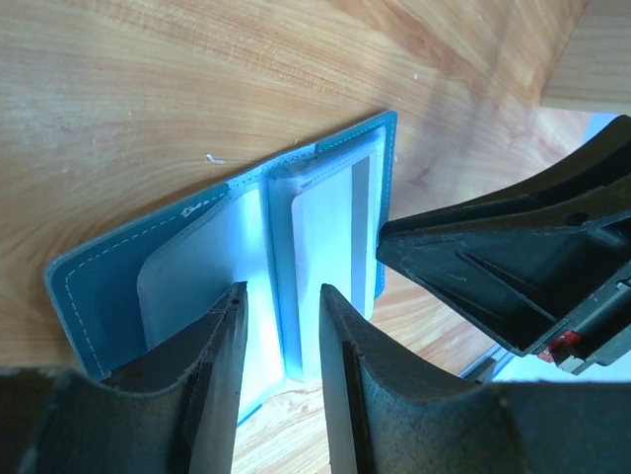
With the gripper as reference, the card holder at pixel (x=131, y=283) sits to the left.
